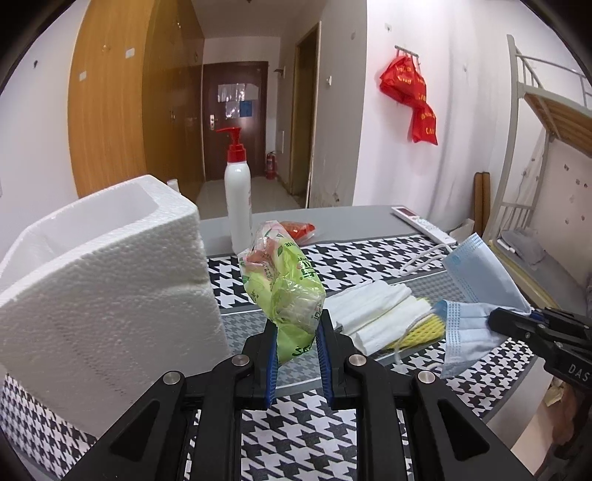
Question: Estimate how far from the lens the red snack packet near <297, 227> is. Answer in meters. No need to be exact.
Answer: The camera is 0.40 meters from the red snack packet near <297, 227>.

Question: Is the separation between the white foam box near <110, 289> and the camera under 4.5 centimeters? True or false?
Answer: False

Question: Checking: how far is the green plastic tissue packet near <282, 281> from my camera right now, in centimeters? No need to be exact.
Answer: Its depth is about 11 centimeters.

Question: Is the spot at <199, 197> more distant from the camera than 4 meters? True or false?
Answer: False

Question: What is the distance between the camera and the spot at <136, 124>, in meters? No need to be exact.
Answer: Depth: 0.87 meters.

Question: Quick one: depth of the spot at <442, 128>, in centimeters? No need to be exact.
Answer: 125 centimeters.

